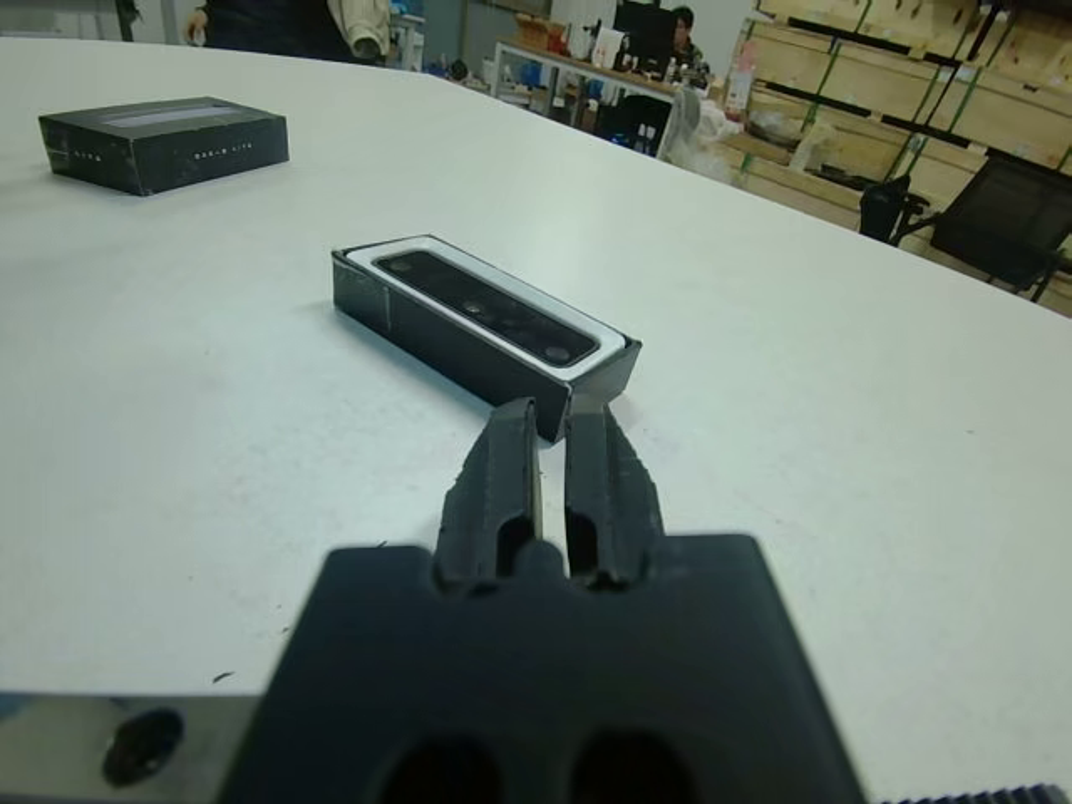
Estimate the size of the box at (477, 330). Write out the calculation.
Real size ≈ 11.2 cm
Opposite edges: (332, 254), (610, 400)
Size in pixels = √((610 − 332)² + (400 − 254)²) = 314 px
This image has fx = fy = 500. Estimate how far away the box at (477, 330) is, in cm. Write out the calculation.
Distance from the camera = focal length × real size ÷ size in pixels = 500 × 11.2 ÷ 314 = 17.8 cm
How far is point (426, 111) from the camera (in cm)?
56.2
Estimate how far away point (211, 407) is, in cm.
13.4
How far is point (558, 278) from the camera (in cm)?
26.5
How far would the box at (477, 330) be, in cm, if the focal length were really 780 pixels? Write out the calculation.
Distance from the camera = focal length × real size ÷ size in pixels = 780 × 11.2 ÷ 314 = 27.8 cm
